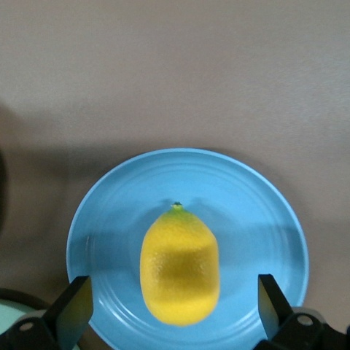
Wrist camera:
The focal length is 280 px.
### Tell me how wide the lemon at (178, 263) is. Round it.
about 2 in

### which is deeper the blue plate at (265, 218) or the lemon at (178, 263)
the blue plate

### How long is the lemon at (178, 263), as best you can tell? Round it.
about 3 in

